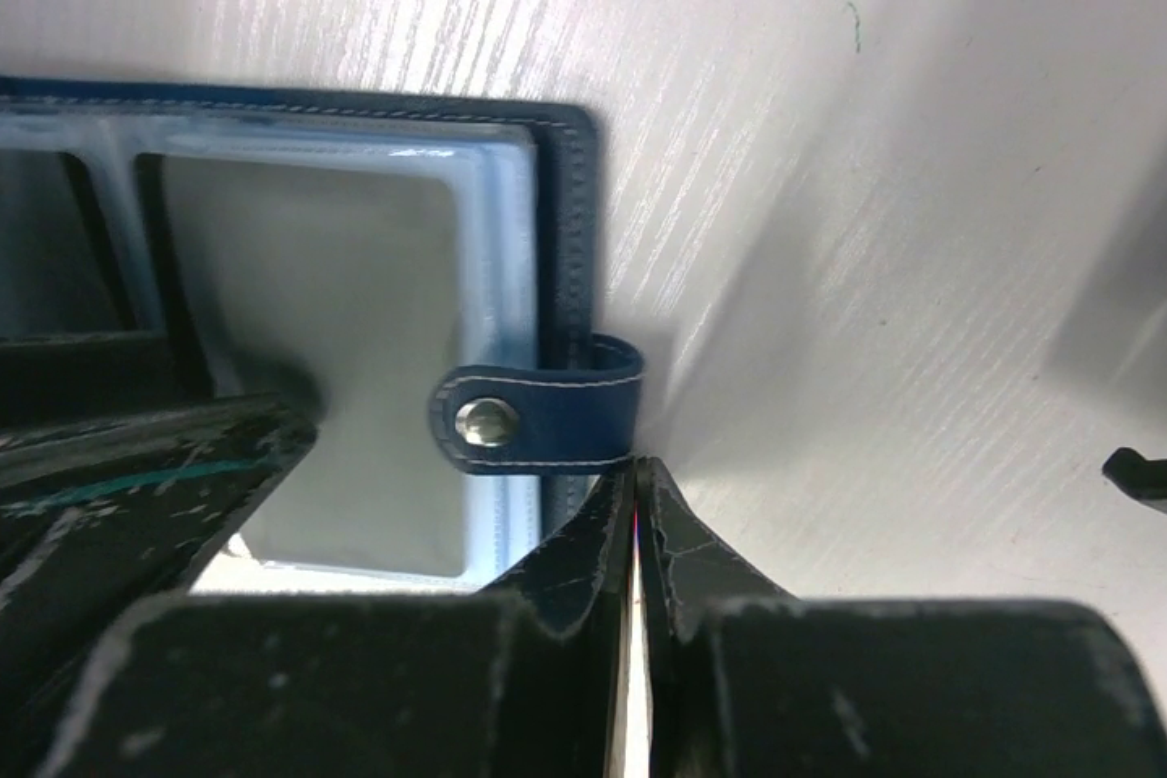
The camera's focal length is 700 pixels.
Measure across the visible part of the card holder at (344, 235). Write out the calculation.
True size: about 12.1 cm
Opposite edges: (33, 323), (635, 351)
Size in pixels = sqrt((635 - 33)^2 + (351 - 323)^2) = 603 px
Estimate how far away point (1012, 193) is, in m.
0.122
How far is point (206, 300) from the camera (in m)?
0.135
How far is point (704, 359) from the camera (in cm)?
14.0
